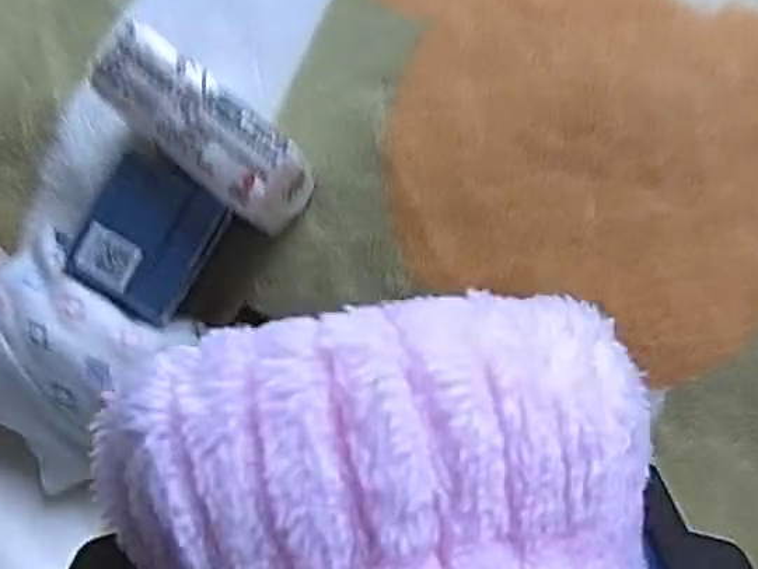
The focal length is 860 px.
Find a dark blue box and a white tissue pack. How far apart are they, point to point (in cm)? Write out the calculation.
Dark blue box: pixel (153, 245), depth: about 23.7 cm
White tissue pack: pixel (202, 124), depth: about 22.7 cm
Difference in the image plane: about 3.7 cm
Depth difference = 23.7 - 22.7 = 1.0 cm
Distance = sqrt(difference in the image plane^2 + depth difference^2) = sqrt(3.7^2 + 1.0^2) = 3.8 cm
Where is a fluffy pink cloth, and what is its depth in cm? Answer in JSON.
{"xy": [388, 552], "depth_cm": 8.4}
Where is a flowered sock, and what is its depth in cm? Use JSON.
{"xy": [31, 363], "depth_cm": 23.3}
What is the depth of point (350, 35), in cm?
27.7
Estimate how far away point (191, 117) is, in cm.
22.7
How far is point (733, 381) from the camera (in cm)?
23.1
